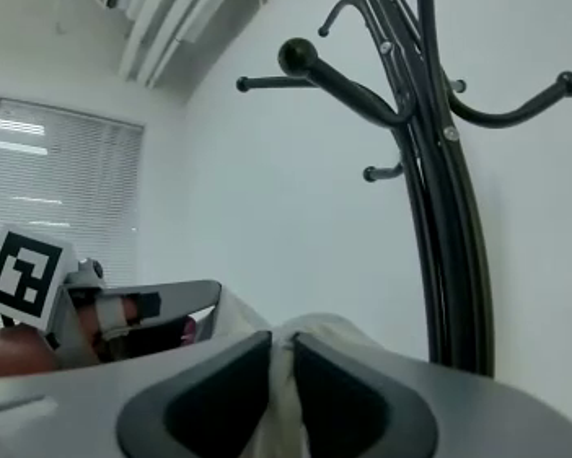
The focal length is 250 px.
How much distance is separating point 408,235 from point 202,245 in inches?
45.02

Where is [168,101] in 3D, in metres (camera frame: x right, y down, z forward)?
(-1.000, -1.065, 1.800)

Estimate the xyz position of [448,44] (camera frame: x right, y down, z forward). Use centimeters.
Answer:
(42.2, -46.9, 46.1)

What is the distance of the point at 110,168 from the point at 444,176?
1880 millimetres

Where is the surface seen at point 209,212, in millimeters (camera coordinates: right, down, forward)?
(-436, -90, 1354)

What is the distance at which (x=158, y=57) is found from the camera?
1530mm

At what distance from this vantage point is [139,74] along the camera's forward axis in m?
1.656

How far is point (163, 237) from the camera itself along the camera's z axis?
160.8 cm

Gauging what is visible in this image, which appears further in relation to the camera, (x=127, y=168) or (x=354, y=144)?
(x=127, y=168)

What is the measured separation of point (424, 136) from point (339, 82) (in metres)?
0.084

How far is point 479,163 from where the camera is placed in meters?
0.436

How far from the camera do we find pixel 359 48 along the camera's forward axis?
668mm

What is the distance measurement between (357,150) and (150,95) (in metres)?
1.887

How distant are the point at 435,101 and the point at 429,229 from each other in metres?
0.101

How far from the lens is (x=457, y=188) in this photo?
0.503ft

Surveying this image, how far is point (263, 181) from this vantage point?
996 mm

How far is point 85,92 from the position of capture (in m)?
1.344

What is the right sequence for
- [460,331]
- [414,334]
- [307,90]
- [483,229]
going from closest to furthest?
1. [460,331]
2. [483,229]
3. [414,334]
4. [307,90]

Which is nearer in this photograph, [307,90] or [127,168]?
[307,90]

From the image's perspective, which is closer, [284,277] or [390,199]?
[390,199]

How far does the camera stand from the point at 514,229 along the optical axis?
386mm

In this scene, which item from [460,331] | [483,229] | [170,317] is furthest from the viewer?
[483,229]

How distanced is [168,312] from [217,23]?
2355 millimetres
